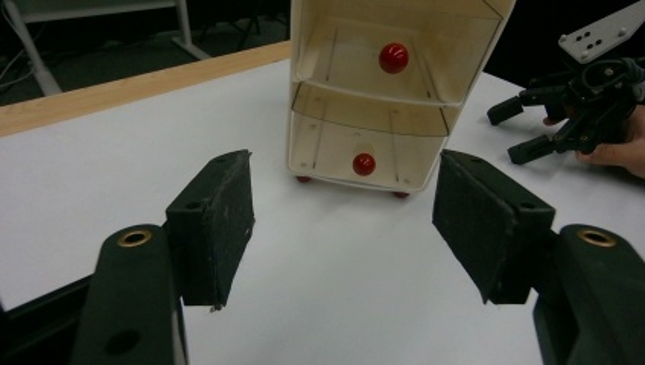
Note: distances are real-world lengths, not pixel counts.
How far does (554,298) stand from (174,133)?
351 mm

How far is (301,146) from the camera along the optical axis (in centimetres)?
27.7

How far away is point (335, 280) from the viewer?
0.239 m

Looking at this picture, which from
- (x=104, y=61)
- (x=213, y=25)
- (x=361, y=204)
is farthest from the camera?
(x=213, y=25)

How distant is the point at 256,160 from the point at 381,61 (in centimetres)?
17.1

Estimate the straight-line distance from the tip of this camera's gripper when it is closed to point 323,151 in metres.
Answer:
0.173

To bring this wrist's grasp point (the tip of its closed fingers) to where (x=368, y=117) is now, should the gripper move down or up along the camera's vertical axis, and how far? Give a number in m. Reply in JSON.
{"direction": "up", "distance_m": 0.047}

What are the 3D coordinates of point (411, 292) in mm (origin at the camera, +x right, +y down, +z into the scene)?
(64, 80, 239)

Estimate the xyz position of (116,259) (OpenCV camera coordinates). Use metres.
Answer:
(-0.041, 0.015, 0.066)

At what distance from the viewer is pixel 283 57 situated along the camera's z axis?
1.770 feet

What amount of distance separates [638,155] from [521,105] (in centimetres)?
12.8

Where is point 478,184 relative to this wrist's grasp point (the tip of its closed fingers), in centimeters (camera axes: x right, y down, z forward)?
(3.6, 0.5, -2.1)

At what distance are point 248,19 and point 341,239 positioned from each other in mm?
2566

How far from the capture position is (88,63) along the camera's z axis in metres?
1.753

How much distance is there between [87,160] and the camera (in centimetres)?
29.8

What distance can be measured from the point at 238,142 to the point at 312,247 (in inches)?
5.92

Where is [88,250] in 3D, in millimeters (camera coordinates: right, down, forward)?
(-166, 48, 233)

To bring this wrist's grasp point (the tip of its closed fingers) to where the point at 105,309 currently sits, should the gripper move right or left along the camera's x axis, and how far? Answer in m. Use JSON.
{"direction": "left", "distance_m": 0.040}

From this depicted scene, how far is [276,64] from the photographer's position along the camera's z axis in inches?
19.48

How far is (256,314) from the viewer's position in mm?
214

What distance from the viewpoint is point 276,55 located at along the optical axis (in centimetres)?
54.9

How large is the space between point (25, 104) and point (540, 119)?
25.96 inches

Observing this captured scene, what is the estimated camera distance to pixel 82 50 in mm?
1848

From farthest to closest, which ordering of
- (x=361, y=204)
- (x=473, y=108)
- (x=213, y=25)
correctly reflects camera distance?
(x=213, y=25), (x=473, y=108), (x=361, y=204)

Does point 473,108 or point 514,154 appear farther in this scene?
point 473,108

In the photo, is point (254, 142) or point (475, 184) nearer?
point (475, 184)
